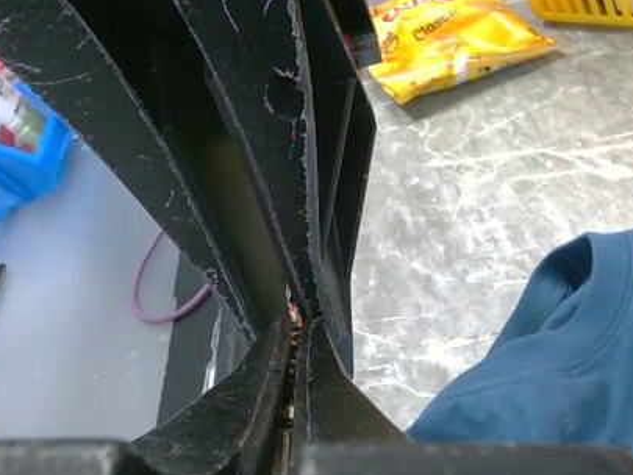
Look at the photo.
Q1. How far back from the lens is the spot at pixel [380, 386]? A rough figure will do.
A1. 45 cm

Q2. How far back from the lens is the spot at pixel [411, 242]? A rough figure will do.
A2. 52 cm

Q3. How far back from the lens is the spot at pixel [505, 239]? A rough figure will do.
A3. 48 cm

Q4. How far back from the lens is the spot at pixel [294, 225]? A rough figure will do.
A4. 14 cm

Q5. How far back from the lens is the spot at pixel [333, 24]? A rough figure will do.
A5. 14 cm

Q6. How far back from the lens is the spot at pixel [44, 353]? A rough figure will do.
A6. 67 cm

